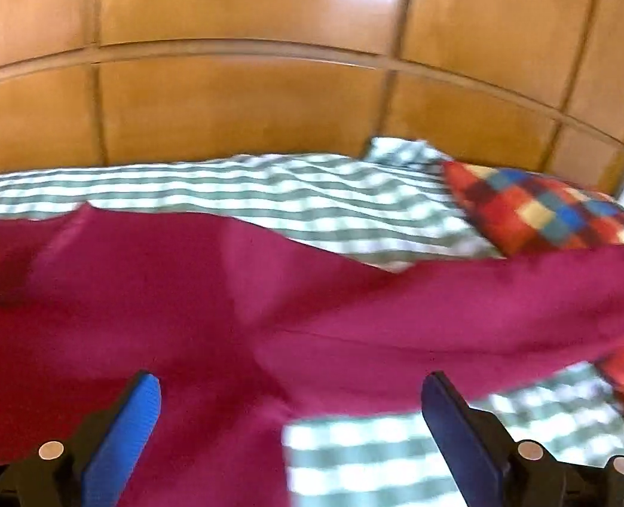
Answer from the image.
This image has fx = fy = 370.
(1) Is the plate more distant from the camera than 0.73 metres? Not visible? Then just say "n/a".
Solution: n/a
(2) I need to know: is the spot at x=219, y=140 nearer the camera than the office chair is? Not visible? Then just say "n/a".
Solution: n/a
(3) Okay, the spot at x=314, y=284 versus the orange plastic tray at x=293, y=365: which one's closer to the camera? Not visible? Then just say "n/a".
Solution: n/a
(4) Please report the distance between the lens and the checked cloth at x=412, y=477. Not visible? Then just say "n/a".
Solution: The camera is 0.160 metres from the checked cloth at x=412, y=477.
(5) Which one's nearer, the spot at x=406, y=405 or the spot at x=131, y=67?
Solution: The spot at x=406, y=405 sits closer.
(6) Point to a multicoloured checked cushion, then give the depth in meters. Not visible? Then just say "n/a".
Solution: x=563, y=213, 0.340 metres
